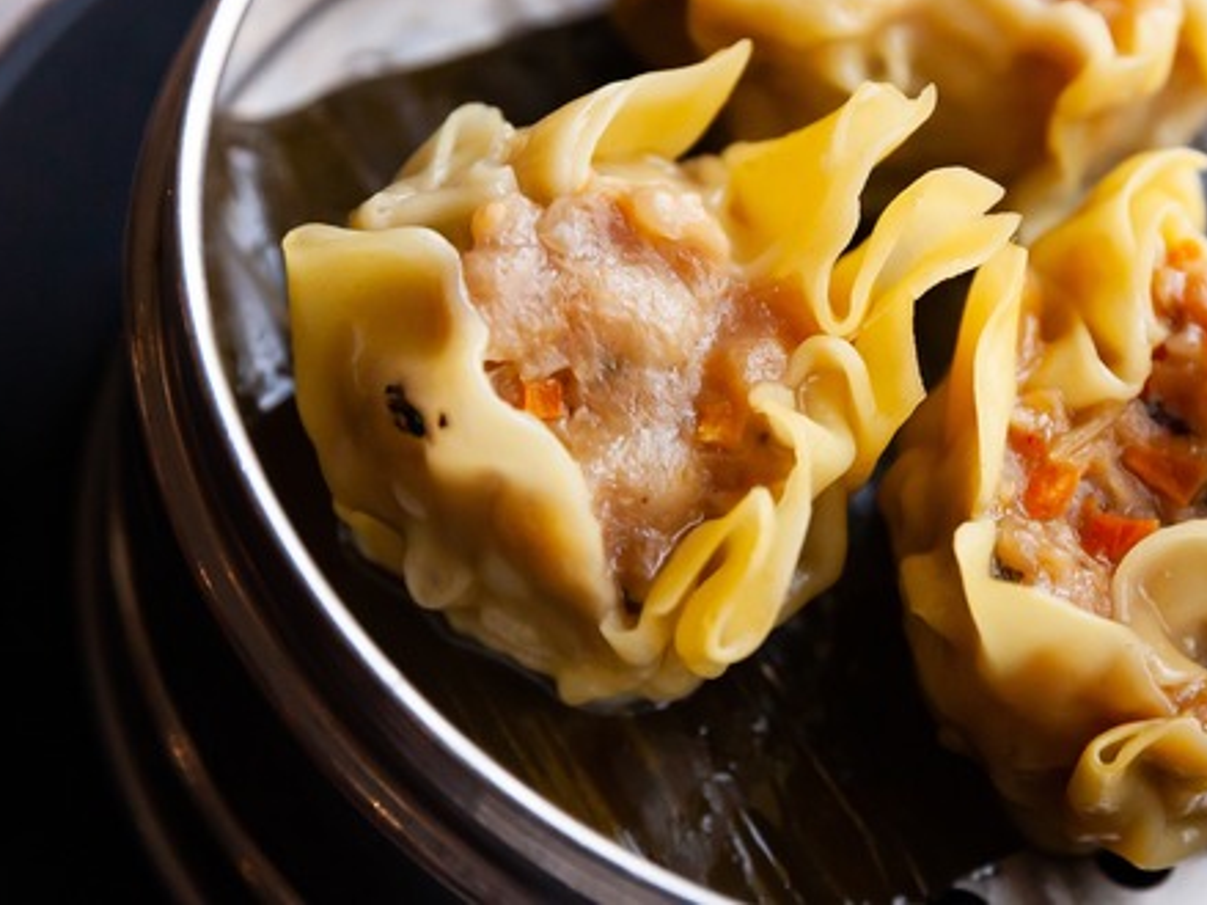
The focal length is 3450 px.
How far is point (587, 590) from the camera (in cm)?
26.6
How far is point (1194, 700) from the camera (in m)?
0.269
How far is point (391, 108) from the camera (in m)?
0.303
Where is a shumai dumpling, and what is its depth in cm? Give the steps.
Pixel: (622, 367)
Endpoints: (347, 526), (969, 174)
Size in pixels = sqrt((969 - 347)^2 + (526 - 174)^2) = 715 px
Physical size: about 5.6 cm
Depth = focal length * physical size / size in pixels = 3450 * 5.6 / 715 = 27.0 cm
